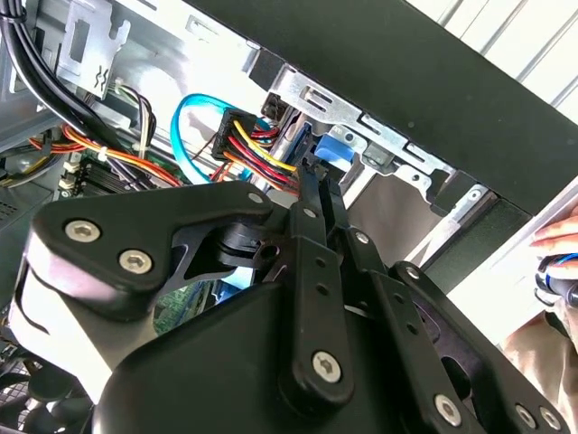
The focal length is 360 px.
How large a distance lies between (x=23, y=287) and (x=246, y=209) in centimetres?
5.6

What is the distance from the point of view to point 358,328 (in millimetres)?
88

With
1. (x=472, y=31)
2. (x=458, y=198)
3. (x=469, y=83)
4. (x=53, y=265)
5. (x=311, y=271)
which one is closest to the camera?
(x=53, y=265)

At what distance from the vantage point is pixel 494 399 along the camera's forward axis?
3.22 inches

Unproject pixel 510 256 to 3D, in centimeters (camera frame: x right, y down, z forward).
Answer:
(23.2, 4.3, 36.9)

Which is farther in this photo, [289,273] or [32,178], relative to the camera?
[32,178]

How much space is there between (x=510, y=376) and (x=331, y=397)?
0.185 ft

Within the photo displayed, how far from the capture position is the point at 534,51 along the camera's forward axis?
0.279 meters

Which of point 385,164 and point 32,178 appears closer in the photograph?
point 385,164

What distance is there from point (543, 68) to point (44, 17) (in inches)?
15.43

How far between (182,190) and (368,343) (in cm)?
6.2

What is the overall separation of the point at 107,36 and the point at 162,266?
0.221m

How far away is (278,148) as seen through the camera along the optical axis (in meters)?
0.173

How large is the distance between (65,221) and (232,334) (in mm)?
40

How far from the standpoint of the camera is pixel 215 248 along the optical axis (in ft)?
0.367

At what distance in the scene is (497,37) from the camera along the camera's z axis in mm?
274

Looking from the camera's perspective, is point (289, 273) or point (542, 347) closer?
point (289, 273)

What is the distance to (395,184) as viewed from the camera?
0.893ft

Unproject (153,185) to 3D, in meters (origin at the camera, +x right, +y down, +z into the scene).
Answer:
(-0.102, -0.022, 0.268)

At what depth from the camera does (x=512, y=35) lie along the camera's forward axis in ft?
0.898

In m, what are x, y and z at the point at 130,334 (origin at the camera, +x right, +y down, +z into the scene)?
(-0.030, 0.023, 0.067)

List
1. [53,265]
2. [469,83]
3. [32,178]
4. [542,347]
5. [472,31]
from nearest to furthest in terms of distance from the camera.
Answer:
[53,265] < [469,83] < [472,31] < [32,178] < [542,347]

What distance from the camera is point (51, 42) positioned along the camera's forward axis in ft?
0.911
